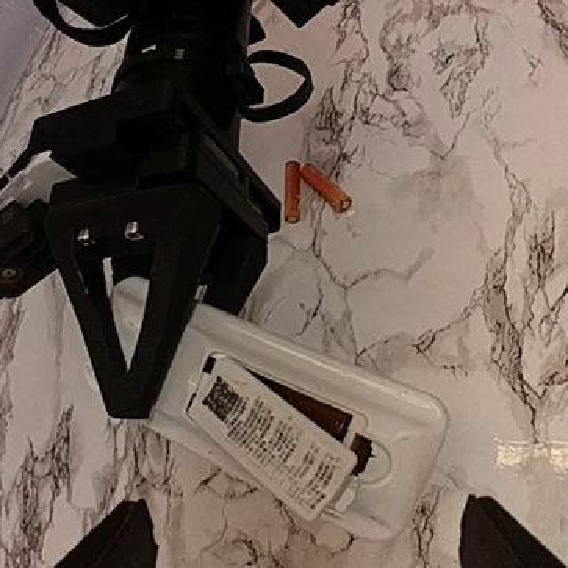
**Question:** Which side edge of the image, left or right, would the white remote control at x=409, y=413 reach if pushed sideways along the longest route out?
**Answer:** Left.

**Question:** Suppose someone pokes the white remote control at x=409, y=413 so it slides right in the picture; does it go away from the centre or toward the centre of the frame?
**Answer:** Away from the centre.

